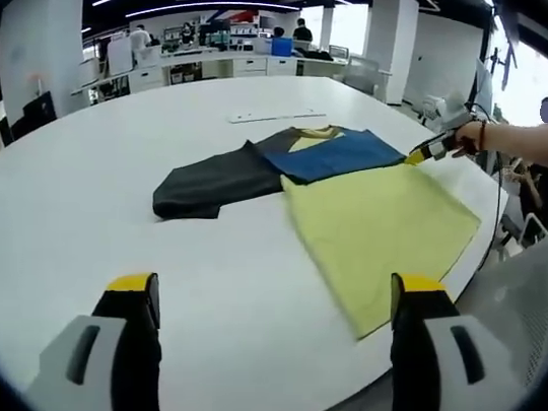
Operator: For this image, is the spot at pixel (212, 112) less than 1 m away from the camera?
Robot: yes
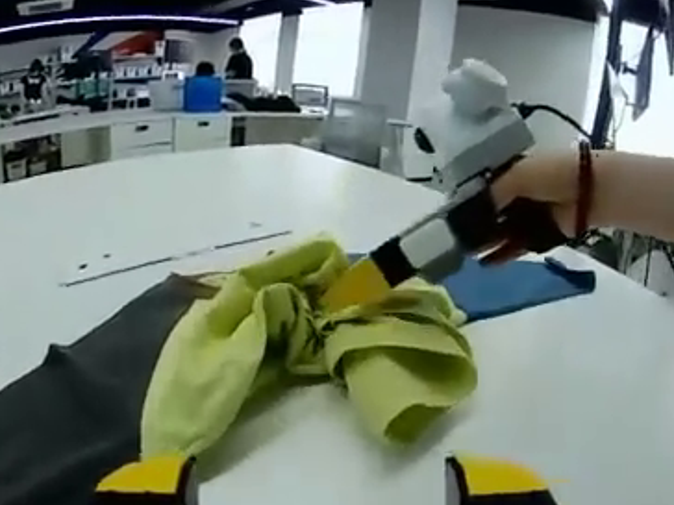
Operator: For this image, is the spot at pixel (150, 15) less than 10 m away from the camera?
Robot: yes
